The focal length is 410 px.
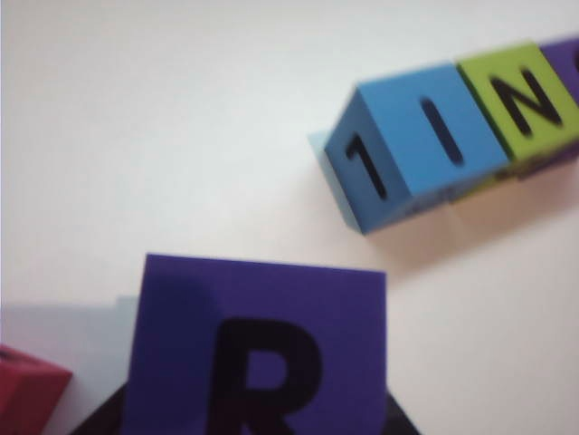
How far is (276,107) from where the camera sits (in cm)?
21.6

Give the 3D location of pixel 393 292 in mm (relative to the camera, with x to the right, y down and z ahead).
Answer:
(46, 35, 196)

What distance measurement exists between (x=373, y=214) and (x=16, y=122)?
16.4 cm

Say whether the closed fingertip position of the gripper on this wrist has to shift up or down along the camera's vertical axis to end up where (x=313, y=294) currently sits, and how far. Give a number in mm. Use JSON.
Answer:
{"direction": "up", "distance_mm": 22}

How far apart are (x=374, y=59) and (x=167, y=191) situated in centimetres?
14.4

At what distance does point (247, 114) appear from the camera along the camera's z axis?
211 mm

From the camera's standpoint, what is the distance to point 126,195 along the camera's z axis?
18.2cm

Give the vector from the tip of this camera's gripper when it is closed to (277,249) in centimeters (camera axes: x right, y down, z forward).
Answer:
(0.0, -2.4, 9.5)

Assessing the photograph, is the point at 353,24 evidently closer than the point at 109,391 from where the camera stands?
No

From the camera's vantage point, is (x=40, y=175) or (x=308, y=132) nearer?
(x=40, y=175)

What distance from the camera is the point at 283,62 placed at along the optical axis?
227 millimetres

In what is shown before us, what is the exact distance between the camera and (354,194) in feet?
0.649

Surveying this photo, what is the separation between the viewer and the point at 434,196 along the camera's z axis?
0.580ft

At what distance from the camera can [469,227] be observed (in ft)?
0.715

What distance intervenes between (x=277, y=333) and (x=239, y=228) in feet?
0.361

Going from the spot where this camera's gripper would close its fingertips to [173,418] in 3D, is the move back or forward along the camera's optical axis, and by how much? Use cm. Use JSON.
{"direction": "back", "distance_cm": 1.8}

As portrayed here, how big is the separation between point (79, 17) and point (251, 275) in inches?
7.67

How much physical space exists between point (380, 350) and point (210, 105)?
0.527 feet

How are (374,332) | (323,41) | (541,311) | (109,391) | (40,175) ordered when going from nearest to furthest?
(374,332) → (109,391) → (40,175) → (541,311) → (323,41)

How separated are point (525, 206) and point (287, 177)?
0.445 ft

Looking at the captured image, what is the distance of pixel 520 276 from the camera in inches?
8.45

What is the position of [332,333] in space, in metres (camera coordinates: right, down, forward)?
(0.007, 0.023, 0.084)

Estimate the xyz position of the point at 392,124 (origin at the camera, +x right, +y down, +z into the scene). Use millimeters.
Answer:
(38, -38, 166)

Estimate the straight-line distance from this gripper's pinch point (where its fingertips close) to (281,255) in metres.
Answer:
0.097

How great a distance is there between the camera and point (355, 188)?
19.5cm

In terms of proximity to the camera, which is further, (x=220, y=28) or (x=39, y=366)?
(x=220, y=28)

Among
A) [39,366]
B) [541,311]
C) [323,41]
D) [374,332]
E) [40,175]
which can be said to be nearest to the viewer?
[374,332]
